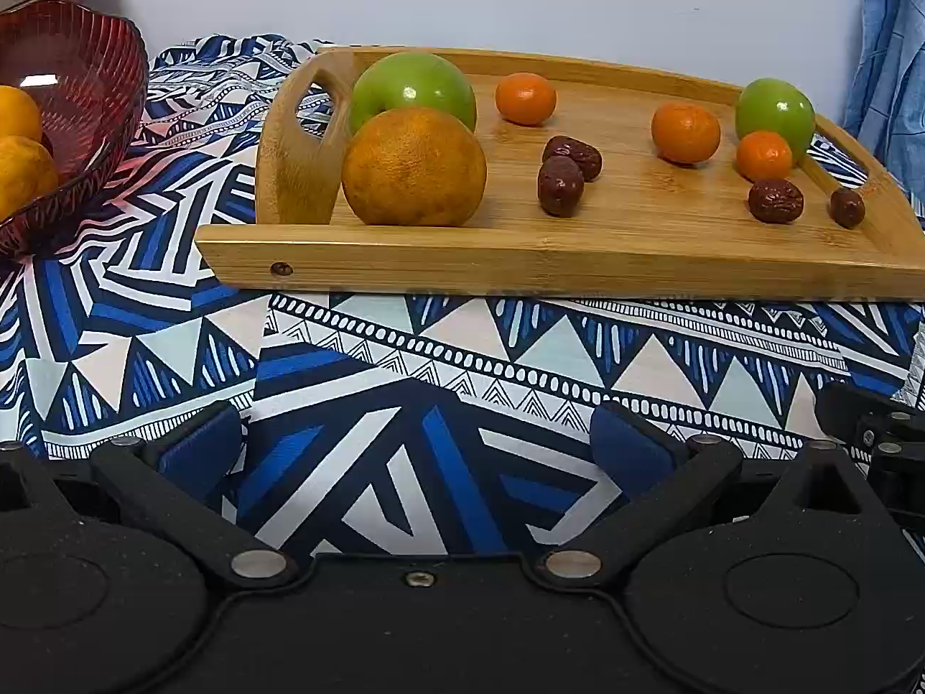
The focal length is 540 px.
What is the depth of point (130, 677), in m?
0.036
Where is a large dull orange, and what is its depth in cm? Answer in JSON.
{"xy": [415, 164], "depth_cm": 16.9}
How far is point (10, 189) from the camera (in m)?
0.204
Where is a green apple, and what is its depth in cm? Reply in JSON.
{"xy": [427, 80], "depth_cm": 21.3}
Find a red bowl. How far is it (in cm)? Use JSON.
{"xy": [80, 64], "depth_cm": 27.9}
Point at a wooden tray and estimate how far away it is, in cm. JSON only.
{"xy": [699, 216], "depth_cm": 23.0}
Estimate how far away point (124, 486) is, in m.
0.074
